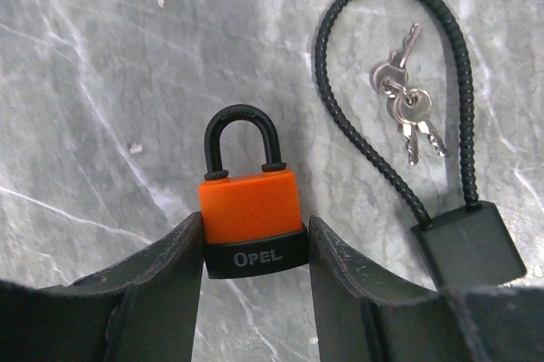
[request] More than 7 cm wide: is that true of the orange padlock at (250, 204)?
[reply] No
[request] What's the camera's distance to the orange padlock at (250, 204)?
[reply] 13 cm
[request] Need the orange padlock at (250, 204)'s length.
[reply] 7 cm
